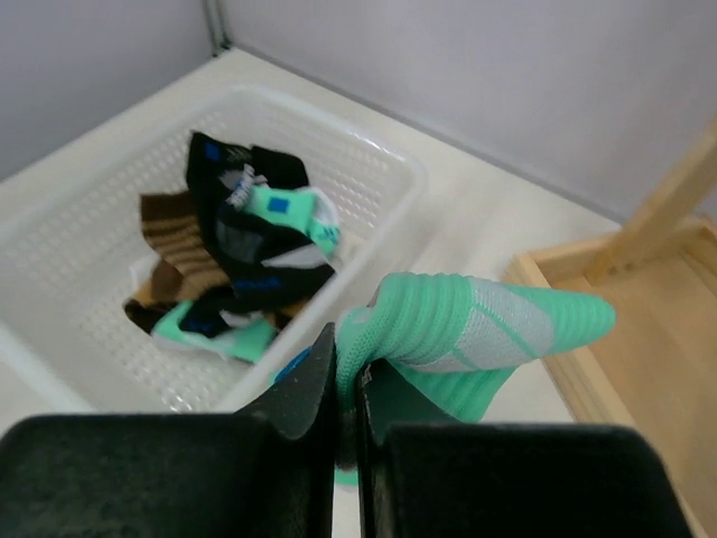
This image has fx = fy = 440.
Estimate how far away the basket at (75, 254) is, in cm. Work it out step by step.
Real size ≈ 34.4 cm
Edges: (34, 388), (351, 126)
Size in pixels = √((351 − 34)² + (388 − 126)²) = 411 px
Depth = focal length × real size ÷ size in pixels = 440 × 34.4 ÷ 411 = 36.8 cm
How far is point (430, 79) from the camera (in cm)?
58.6
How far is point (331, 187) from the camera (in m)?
0.497
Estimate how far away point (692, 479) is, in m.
0.360
